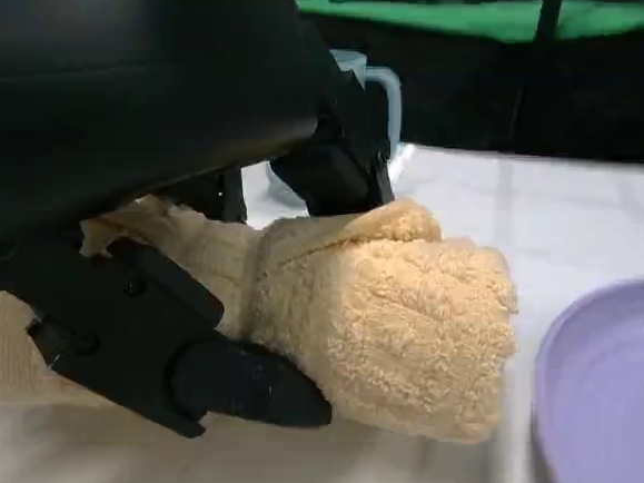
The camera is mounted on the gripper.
| farther one between the plate at (620, 403) and the towel at (408, 313) | the plate |
| pixel (504, 220) camera distance | 294 millimeters |
| more remote of pixel (422, 177) and pixel (469, 356) | pixel (422, 177) |
| pixel (623, 283) distance from the plate at (620, 403) | 56 millimeters |
